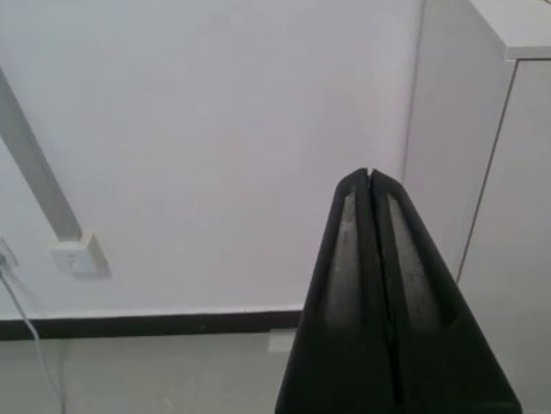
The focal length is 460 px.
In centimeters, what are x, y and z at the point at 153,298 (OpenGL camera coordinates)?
(-28.2, -21.5, -113.6)

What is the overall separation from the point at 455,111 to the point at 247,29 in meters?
0.342

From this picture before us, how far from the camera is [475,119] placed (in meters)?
0.446

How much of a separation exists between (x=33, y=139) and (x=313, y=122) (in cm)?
47.7

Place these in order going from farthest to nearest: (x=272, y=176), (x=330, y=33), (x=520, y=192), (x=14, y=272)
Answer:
(x=14, y=272) → (x=272, y=176) → (x=330, y=33) → (x=520, y=192)

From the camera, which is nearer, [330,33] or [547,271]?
[547,271]

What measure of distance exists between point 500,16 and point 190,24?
448 millimetres

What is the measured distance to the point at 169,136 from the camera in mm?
824

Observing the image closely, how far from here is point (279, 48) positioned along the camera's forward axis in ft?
2.324

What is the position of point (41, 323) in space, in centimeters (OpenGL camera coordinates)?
(-56.3, -28.5, -120.6)

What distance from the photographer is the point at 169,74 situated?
29.41 inches

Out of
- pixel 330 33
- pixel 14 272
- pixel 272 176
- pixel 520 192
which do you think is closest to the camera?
pixel 520 192

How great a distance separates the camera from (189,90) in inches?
30.06

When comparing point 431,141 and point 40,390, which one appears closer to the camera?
point 431,141

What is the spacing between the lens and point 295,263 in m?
1.033

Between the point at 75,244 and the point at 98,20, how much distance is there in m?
0.470

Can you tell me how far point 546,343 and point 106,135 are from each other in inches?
30.96

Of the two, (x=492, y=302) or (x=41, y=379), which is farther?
(x=41, y=379)

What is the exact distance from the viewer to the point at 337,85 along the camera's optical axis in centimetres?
73.8

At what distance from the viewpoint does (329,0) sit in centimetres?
65.5

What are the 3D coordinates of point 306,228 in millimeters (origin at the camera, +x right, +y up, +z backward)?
(67, -45, -959)

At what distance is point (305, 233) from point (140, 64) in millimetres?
445

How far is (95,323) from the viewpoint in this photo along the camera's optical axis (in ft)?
3.926
